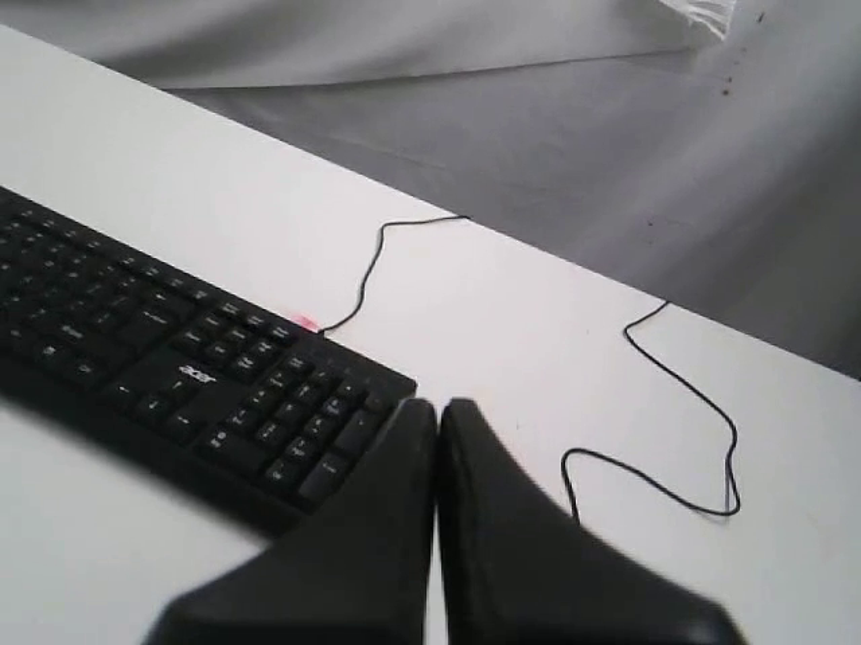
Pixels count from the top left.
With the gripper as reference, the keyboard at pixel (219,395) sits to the left.
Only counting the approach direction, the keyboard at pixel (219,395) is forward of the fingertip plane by 240 mm.
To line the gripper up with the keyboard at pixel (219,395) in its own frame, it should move 120 mm to the left and 115 mm down.
